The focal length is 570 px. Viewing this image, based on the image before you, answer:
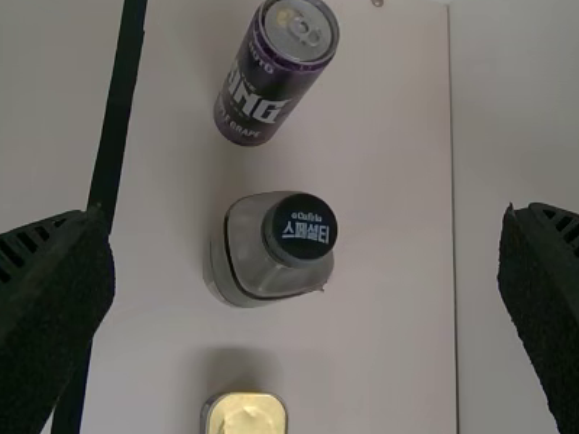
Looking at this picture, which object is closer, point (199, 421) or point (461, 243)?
point (199, 421)

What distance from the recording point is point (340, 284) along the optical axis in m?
0.49

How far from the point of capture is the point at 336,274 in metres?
0.49

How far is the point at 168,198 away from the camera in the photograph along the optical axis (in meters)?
0.46

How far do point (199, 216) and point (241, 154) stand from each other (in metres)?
0.07

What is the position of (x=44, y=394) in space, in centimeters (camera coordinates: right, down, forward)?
(-3.5, 2.5, 8.6)

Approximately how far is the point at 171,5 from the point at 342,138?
0.627 ft

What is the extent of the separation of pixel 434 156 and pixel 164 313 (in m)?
0.29

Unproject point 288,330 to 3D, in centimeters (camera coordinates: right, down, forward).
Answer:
(0.0, 9.1, 46.8)

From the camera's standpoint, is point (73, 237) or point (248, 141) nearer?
point (73, 237)

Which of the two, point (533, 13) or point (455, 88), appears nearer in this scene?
point (533, 13)

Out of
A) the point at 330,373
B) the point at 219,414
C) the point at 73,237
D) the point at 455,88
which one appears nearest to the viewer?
the point at 73,237

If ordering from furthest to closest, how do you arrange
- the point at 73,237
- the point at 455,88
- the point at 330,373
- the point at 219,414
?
the point at 455,88 > the point at 330,373 > the point at 219,414 > the point at 73,237

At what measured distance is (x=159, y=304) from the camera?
444 mm

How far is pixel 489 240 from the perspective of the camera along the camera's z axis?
0.48m

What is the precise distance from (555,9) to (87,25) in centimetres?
38.2

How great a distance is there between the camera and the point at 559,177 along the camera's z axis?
16.10 inches

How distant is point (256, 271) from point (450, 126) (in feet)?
1.02

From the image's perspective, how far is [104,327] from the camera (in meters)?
0.43

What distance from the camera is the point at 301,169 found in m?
0.50

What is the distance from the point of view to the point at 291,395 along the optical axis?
1.499 feet

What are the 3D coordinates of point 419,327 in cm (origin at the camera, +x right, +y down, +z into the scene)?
(11.5, 9.8, 50.2)

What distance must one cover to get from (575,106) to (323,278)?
0.23 m
